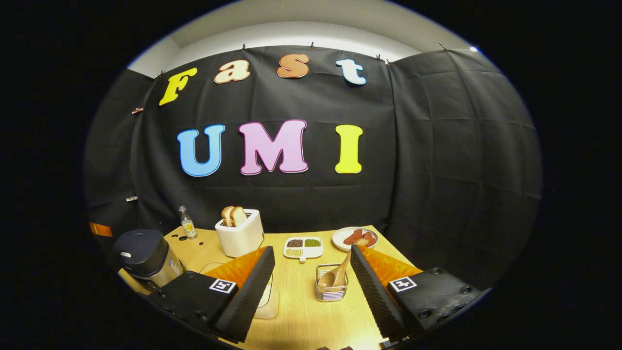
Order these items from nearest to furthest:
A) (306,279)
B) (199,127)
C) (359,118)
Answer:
(306,279), (199,127), (359,118)

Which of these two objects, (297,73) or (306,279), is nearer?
(306,279)

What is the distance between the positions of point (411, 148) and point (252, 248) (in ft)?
3.732

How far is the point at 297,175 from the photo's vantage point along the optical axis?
0.834 meters

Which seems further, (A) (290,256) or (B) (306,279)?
(A) (290,256)

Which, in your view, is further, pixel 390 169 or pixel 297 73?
pixel 390 169

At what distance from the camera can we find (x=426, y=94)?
745 millimetres

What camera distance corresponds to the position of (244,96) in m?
0.711

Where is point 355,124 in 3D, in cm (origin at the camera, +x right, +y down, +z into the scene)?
(27.3, -38.8, 90.4)

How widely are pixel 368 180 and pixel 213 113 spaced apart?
3.460 ft

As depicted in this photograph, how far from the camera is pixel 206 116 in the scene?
0.673m

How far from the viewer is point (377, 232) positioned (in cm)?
67.8

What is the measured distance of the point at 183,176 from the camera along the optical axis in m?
0.673

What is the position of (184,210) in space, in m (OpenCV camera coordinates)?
(-0.621, 0.175, 0.550)

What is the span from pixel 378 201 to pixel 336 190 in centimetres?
34.4

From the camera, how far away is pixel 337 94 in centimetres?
85.6

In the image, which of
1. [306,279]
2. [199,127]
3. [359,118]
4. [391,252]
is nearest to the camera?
[306,279]

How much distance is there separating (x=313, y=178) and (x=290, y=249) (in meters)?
0.439

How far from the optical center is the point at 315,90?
2.659 feet

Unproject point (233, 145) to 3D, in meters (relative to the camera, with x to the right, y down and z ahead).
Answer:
(-0.416, -0.201, 0.738)

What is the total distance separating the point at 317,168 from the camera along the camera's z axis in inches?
33.69

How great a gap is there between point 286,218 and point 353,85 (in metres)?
1.083

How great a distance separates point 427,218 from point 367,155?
63.0 centimetres
